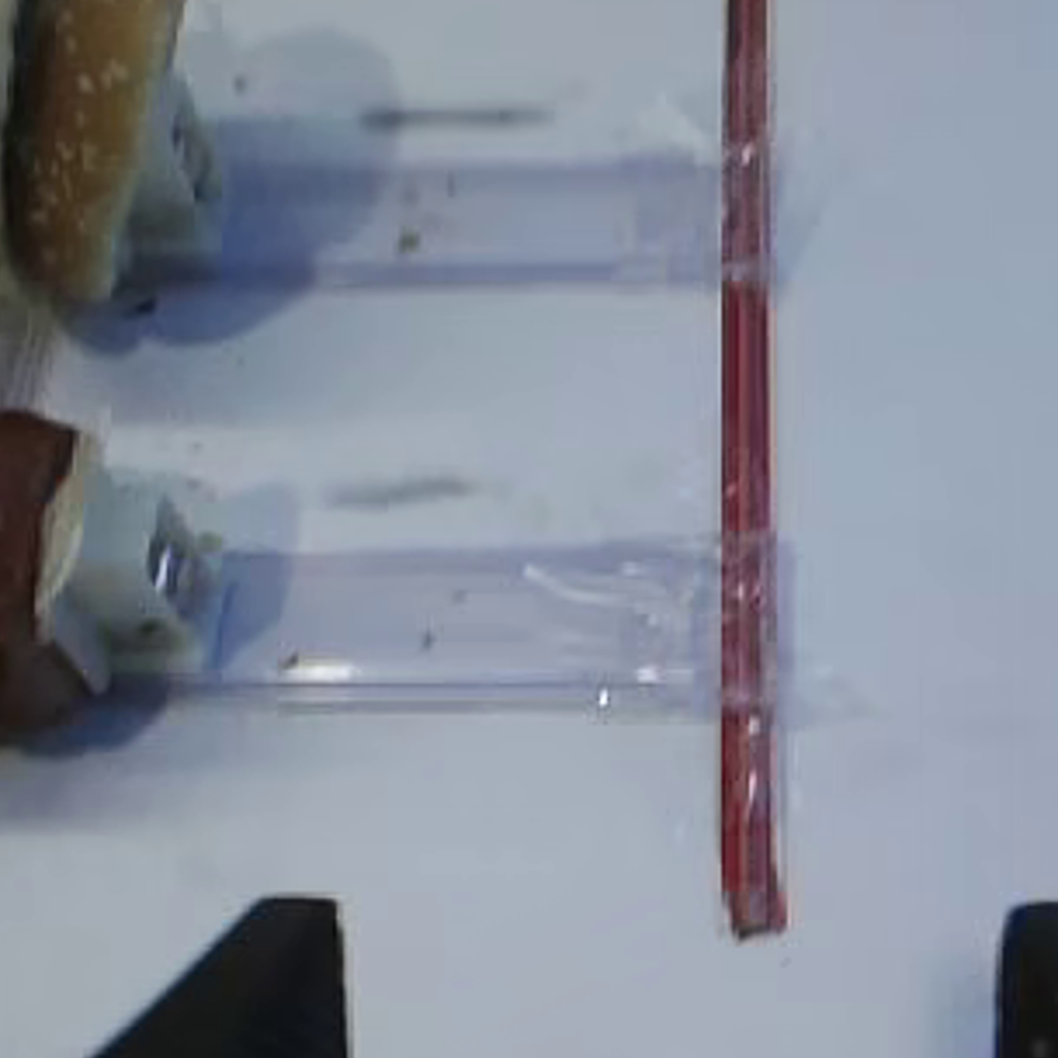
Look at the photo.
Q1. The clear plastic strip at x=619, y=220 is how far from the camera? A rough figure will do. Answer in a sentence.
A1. The clear plastic strip at x=619, y=220 sits 40 centimeters from the camera.

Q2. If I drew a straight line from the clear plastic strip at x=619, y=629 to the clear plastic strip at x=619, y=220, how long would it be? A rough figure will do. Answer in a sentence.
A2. The segment joining the clear plastic strip at x=619, y=629 and the clear plastic strip at x=619, y=220 has a length of 11 centimeters.

